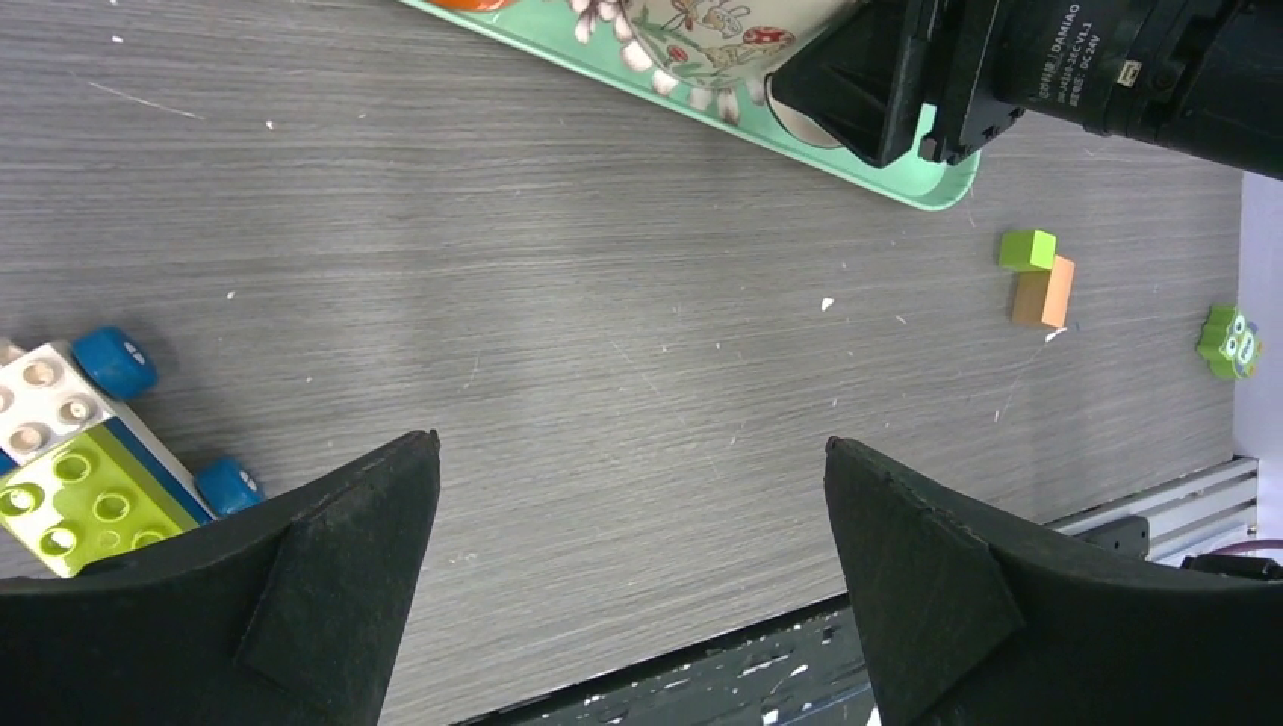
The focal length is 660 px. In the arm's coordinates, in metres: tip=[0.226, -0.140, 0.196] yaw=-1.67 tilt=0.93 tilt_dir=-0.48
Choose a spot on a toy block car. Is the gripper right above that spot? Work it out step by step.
Toy block car: pixel (77, 456)
Spot straight below the gripper: (463, 393)
Gap right in the picture ≈ -0.129 m
Gap up in the picture ≈ -0.011 m
Picture right, in the arm's axes = (cos(yaw), sin(yaw)) = (cos(-1.67), sin(-1.67)) = (-0.099, -0.995)
Picture up, in the arm's axes = (-sin(yaw), cos(yaw)) = (0.995, -0.099)
Move = gap right · picture right + gap up · picture up = -0.129 · (-0.099, -0.995) + (-0.011) · (0.995, -0.099) = (0.002, 0.129) m
New position = tip + move = (0.226, -0.140) + (0.002, 0.129) = (0.228, -0.011) m
Length of the move = √(0.002² + 0.129²) = 0.129 m
Lined up (within 0.02 m)? 0.129 ≥ 0.02, so no
